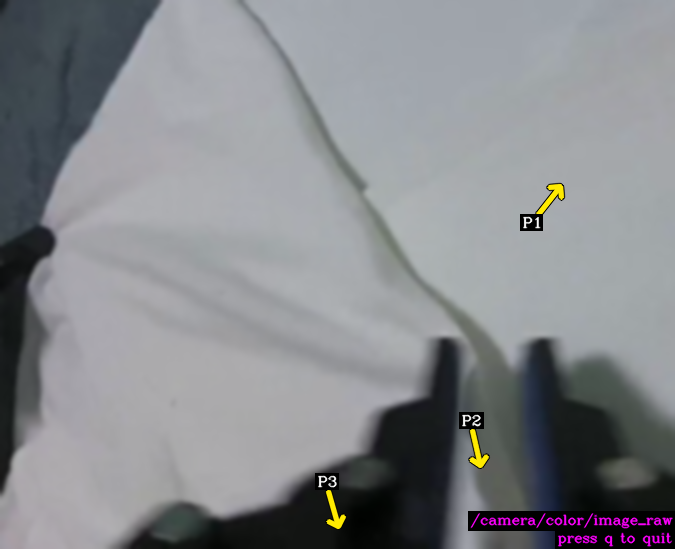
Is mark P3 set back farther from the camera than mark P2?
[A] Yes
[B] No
[B] No
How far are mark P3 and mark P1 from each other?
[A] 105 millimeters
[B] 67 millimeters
[A] 105 millimeters
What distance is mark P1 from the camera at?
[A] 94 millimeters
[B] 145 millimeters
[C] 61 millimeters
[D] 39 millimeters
[B] 145 millimeters
